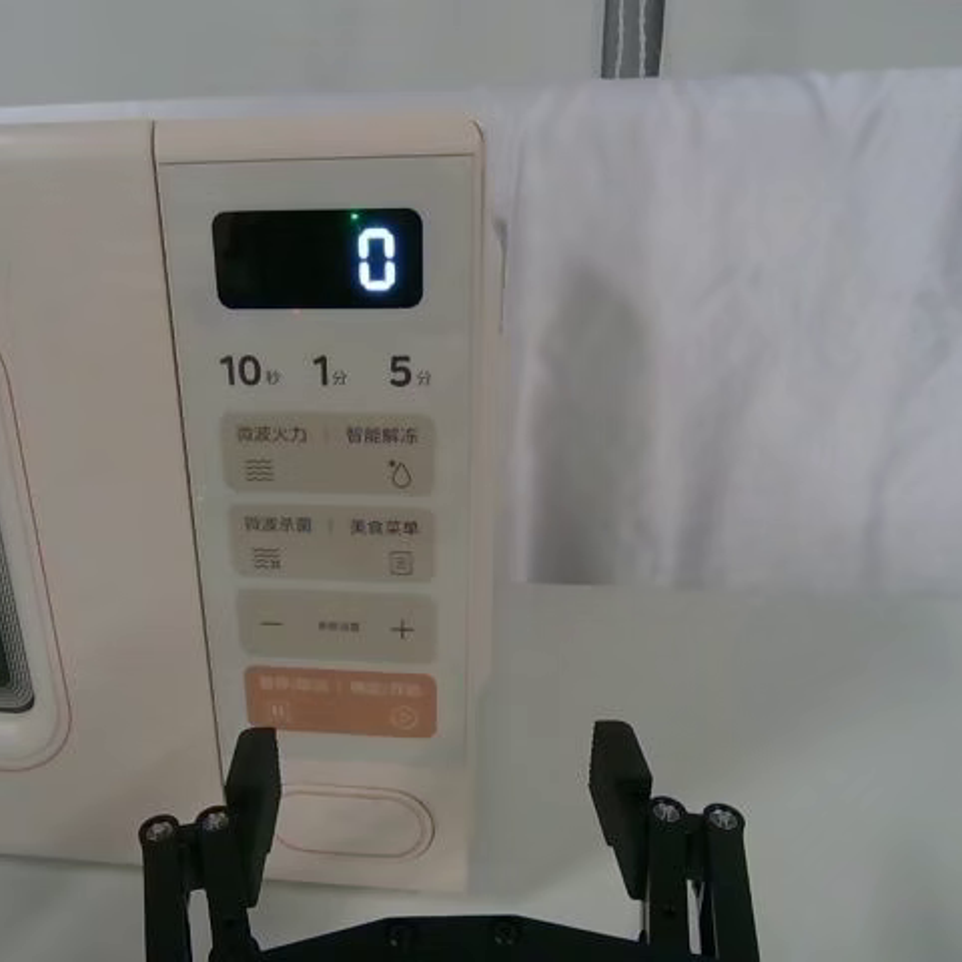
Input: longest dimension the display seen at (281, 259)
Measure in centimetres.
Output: Probably 5.2 cm.
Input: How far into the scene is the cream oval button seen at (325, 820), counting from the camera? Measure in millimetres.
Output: Looks like 258 mm.
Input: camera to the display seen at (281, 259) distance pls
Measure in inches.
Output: 7.8 in from the camera.
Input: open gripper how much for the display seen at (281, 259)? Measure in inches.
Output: About 0.9 in, judging by the image.
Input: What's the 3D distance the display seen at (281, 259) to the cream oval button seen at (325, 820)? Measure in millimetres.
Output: ~177 mm
